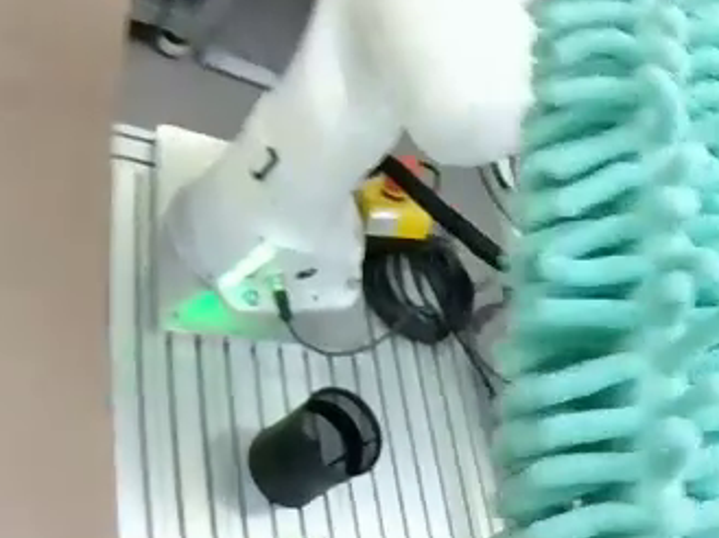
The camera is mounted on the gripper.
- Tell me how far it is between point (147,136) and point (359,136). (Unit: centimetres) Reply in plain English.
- I get 26.4 centimetres.
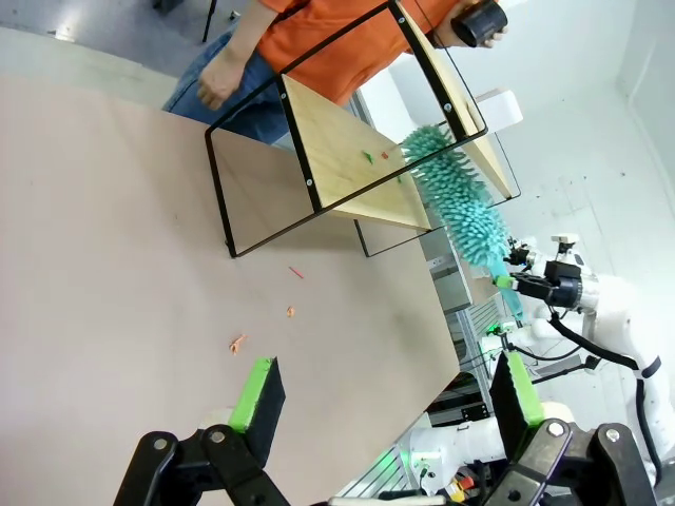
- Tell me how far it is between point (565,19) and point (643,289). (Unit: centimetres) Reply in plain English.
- I get 211.0 centimetres.
